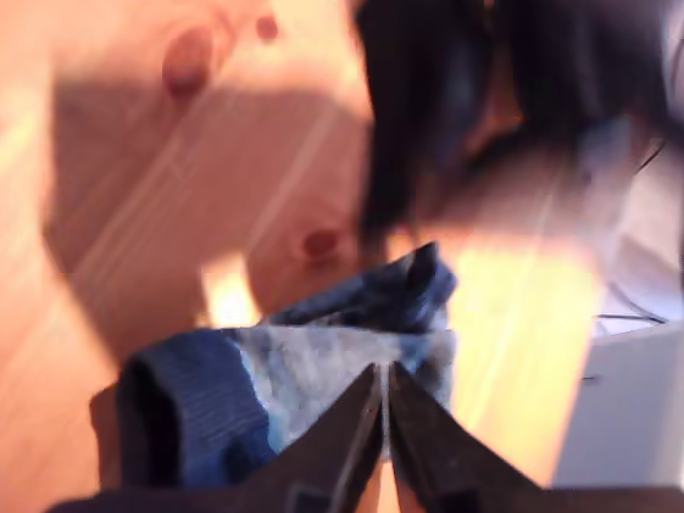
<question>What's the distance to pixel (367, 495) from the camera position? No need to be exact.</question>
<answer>10 cm</answer>
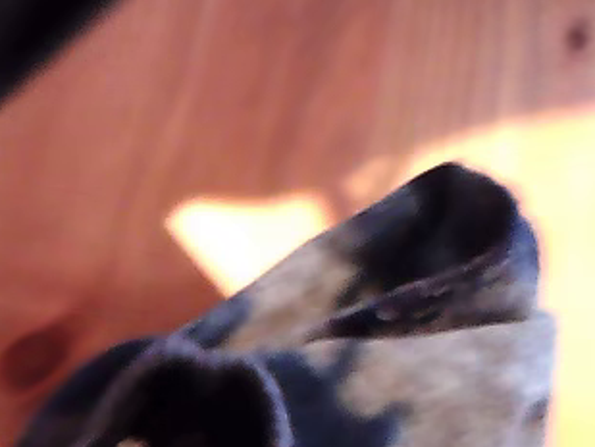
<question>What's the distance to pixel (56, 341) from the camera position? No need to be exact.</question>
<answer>19 cm</answer>
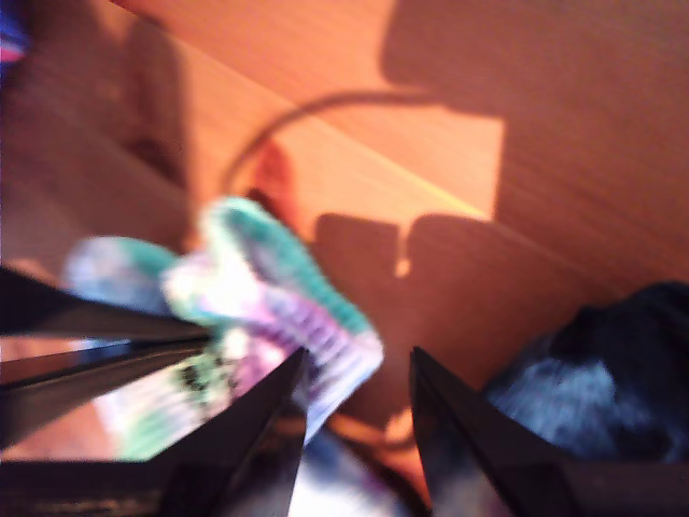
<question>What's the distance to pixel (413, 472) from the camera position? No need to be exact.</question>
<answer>15 cm</answer>
